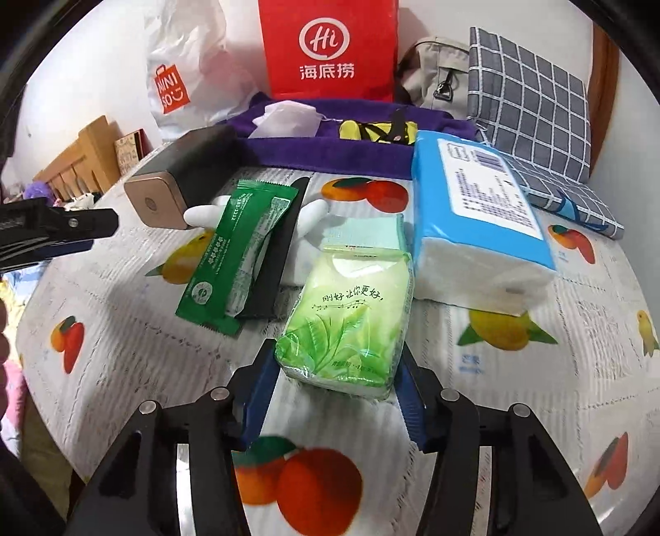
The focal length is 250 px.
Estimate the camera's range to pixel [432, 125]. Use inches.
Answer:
12.0
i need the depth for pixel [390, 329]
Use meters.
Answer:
0.105
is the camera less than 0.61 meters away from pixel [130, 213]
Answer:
Yes.
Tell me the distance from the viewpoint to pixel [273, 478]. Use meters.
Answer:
0.098
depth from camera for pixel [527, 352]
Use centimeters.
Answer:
12.9
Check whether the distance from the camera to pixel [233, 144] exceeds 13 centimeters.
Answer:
Yes.
